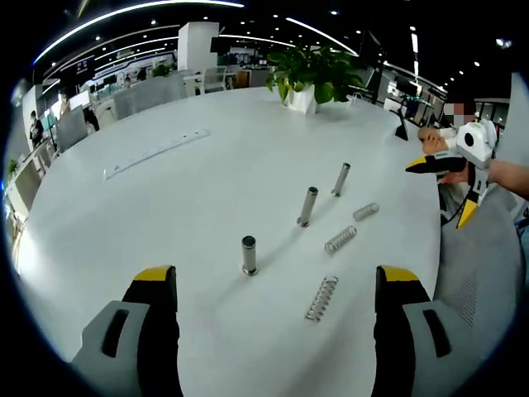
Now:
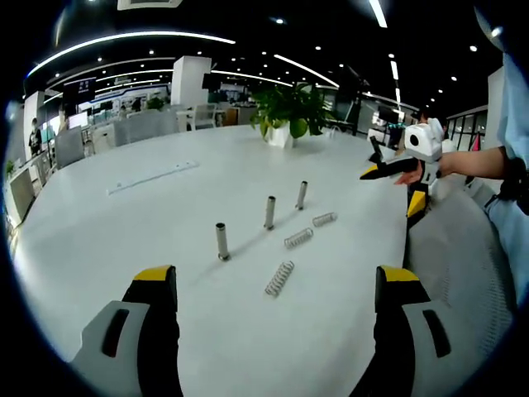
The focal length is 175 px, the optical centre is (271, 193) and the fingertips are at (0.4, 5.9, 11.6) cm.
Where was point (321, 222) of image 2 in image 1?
[362, 216]
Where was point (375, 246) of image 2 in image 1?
[418, 247]
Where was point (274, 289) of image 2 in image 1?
[316, 313]
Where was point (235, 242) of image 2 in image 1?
[264, 249]
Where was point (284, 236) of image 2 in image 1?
[324, 237]
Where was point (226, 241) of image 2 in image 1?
[254, 256]
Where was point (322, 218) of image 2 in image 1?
[364, 211]
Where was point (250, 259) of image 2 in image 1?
[285, 268]
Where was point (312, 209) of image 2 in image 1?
[348, 194]
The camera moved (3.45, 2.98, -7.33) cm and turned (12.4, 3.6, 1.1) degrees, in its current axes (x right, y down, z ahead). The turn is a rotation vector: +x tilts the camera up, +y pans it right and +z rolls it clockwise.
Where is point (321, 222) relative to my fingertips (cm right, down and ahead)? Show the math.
In image 1: (362, 216)
Lens distortion: too large to triangulate
Estimated depth ≈ 30.7 cm
Right of the camera ≈ 9.0 cm
Down from the camera ≈ 5.4 cm
From the fingertips = (right, down, depth) - fingertips = (9.0, 5.4, 30.7) - (0.4, 5.9, 11.6) = (8.6, -0.5, 19.1) cm
Would closing now pinch that exact spot? no
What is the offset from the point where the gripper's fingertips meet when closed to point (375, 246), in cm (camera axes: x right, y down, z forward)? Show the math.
In image 1: (418, 247)
Lens distortion: too large to triangulate
Estimated depth ≈ 26.2 cm
Right of the camera ≈ 18.5 cm
Down from the camera ≈ 9.5 cm
From the fingertips = (right, down, depth) - fingertips = (18.5, 9.5, 26.2) - (0.4, 5.9, 11.6) = (18.1, 3.6, 14.6) cm
Would closing now pinch that exact spot? no
